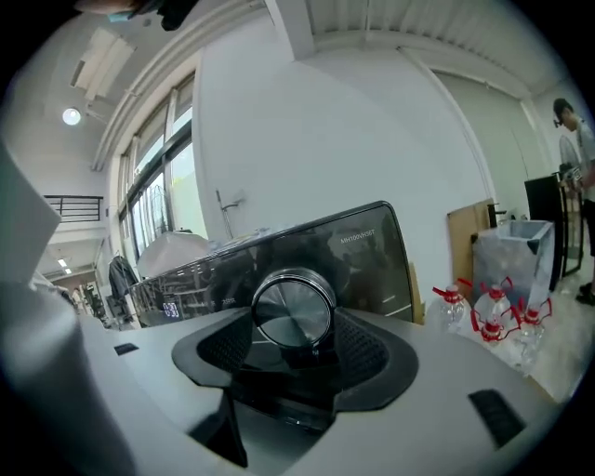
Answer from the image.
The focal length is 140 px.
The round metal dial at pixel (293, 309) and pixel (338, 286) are 3.7 cm apart.
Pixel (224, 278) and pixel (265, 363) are 9.0 cm apart.
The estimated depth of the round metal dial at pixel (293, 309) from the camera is 8.8 cm.
